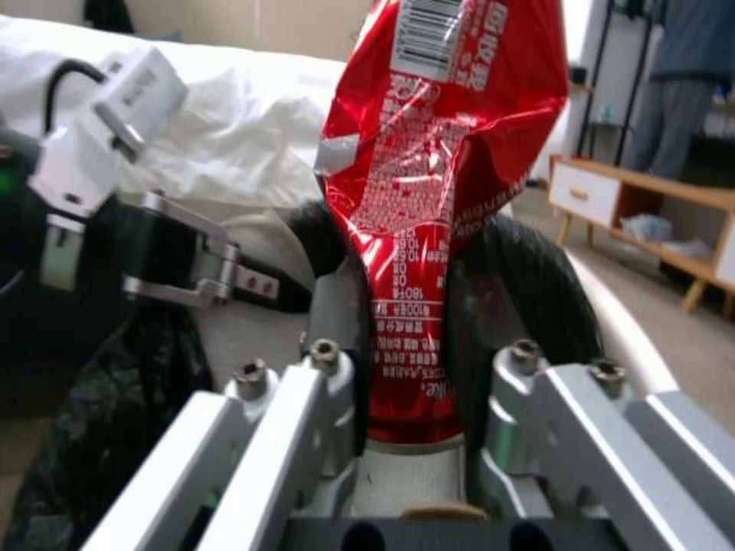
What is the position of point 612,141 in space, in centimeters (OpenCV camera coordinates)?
(253.1, -104.8, 384.5)

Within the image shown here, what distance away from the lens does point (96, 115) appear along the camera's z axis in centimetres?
19.5

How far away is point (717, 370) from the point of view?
1.208 m

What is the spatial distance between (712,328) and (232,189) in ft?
6.002

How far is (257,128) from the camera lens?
0.571 meters

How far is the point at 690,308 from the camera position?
1581 millimetres

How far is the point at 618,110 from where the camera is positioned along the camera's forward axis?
384.1cm

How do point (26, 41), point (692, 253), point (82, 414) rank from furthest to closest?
point (692, 253) > point (26, 41) > point (82, 414)

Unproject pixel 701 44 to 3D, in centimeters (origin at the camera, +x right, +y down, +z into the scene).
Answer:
(188.5, -98.3, 210.7)

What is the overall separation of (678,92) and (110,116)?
116.31 inches

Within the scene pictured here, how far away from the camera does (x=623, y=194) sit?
185.0 cm

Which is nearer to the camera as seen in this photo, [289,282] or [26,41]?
[289,282]

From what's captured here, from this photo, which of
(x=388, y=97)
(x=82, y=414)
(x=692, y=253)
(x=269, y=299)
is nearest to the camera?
(x=388, y=97)

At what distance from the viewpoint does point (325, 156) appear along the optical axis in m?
0.131

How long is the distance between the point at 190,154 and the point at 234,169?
0.209ft

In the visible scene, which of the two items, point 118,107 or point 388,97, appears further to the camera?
point 118,107

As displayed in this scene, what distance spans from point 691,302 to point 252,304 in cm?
196.6

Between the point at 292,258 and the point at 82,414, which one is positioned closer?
the point at 82,414

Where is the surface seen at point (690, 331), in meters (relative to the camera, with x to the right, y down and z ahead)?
(1.240, 0.162, 1.427)

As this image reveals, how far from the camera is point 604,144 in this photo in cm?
384.4

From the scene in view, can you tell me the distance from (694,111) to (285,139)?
2.681 metres

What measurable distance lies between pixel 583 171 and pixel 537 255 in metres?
2.213

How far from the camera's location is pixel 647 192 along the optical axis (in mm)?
1817
